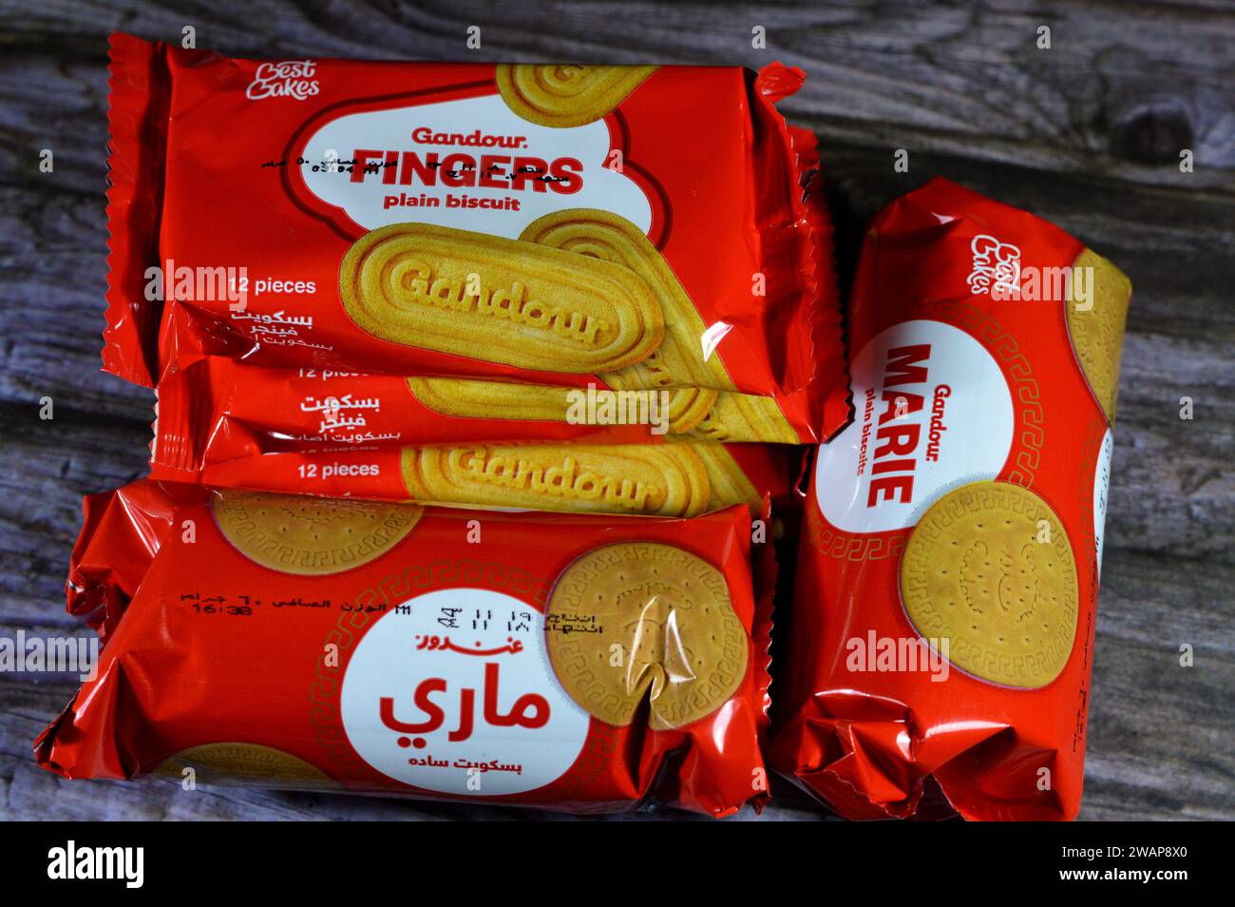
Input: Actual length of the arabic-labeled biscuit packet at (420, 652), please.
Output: 0.137 m
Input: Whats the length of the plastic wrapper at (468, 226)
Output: 0.141 m
